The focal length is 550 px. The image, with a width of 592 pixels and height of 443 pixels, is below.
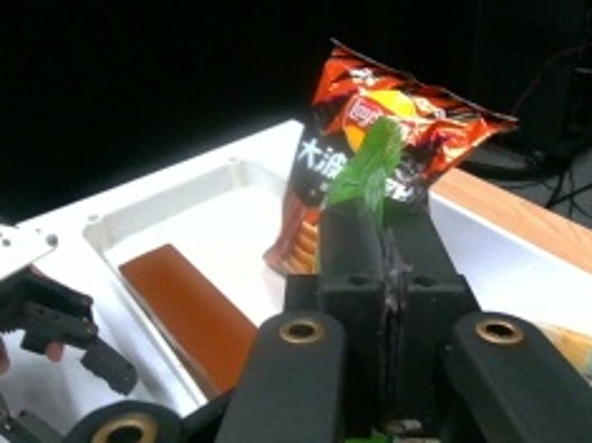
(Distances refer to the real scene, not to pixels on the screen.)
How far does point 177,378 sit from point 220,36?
1.078m

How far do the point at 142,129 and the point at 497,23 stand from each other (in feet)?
3.272

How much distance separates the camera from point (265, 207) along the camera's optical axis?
23.33 inches

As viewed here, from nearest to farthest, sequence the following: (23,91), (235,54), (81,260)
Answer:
(81,260), (23,91), (235,54)

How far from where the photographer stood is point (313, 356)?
6.7 cm

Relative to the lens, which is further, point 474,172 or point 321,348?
point 474,172

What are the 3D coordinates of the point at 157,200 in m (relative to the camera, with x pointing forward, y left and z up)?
(0.579, 0.144, 0.022)

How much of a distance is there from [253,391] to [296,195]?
378 millimetres

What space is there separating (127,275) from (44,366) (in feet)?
0.326

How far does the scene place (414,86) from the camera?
0.403m

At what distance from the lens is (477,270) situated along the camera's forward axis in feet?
1.585

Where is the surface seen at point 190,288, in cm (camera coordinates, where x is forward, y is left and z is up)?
(41.4, 7.9, -5.0)

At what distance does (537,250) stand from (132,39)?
1.025m

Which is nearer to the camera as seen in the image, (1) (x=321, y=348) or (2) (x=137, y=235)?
(1) (x=321, y=348)

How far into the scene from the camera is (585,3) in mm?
1371

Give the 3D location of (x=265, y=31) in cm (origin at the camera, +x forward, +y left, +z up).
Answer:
(138.8, 7.6, 48.2)

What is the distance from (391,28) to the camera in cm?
160.3

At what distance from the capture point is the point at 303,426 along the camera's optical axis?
56 millimetres

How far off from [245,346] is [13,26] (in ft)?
3.306

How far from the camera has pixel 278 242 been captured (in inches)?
17.90

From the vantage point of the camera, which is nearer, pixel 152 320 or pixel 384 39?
pixel 152 320

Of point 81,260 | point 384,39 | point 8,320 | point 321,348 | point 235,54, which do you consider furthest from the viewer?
point 384,39

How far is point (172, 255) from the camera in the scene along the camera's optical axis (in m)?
0.449
